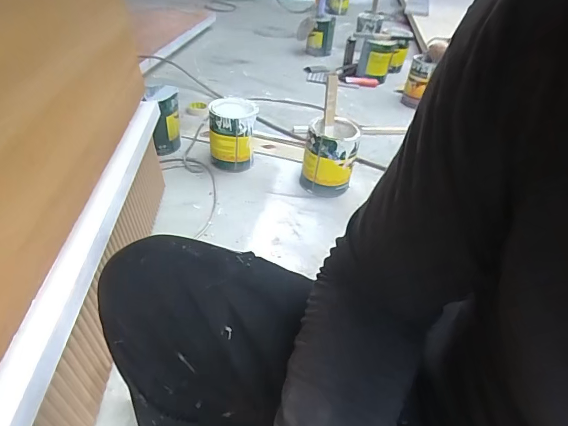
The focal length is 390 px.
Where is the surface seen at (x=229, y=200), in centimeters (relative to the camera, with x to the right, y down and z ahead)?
(-16.6, -3.7, 115.3)

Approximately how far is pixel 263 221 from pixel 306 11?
1.840 meters

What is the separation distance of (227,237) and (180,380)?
68.8 cm

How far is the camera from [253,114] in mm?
1204

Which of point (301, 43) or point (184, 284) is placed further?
point (301, 43)

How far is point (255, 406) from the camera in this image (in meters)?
0.357

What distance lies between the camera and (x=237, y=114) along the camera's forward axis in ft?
4.271

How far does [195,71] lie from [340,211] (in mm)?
1136

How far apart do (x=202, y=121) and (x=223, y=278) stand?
1199 millimetres

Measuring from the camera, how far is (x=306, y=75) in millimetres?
1870

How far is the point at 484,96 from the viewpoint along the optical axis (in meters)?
0.200

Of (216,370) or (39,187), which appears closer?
(216,370)

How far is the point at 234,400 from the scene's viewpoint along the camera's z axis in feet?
1.186

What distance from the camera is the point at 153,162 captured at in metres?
1.167

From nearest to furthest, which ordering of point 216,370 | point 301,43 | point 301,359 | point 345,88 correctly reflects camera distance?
1. point 301,359
2. point 216,370
3. point 345,88
4. point 301,43

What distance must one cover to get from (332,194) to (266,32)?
143.2 cm

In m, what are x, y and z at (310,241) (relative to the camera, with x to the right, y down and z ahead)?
(0.071, 0.078, 1.065)

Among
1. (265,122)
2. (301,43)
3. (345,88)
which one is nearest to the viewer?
(265,122)

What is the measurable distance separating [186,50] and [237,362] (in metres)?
2.005

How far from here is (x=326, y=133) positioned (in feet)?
3.844

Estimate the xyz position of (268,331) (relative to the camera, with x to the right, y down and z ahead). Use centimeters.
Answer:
(-1.5, 11.1, 36.2)

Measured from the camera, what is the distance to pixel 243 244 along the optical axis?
104.0cm

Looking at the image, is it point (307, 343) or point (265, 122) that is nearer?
point (307, 343)
